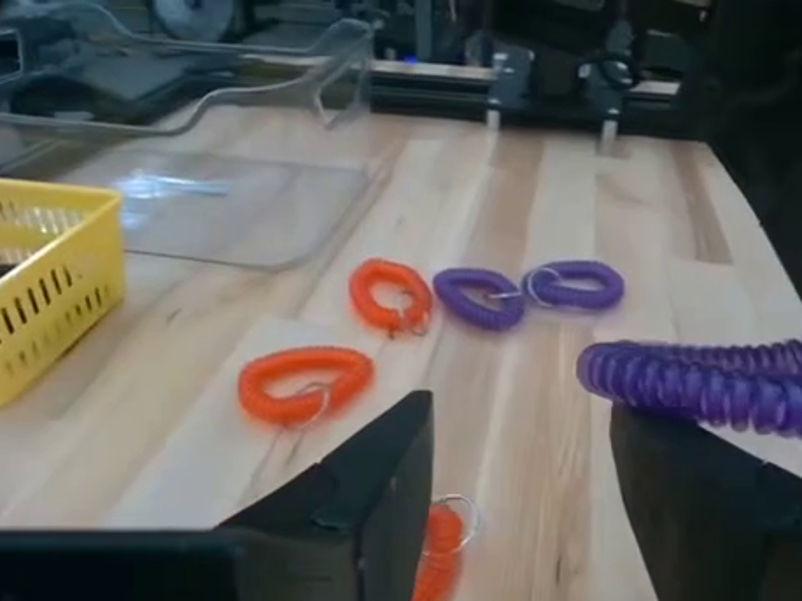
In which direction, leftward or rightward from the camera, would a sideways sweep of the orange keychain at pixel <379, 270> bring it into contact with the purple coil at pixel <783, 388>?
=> rightward
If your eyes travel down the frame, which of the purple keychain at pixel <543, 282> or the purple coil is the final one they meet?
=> the purple coil
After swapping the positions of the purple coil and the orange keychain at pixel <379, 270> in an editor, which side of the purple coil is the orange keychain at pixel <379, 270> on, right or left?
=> right
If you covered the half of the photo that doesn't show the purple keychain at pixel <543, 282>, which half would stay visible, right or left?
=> right
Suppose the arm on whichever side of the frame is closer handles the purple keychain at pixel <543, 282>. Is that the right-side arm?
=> yes
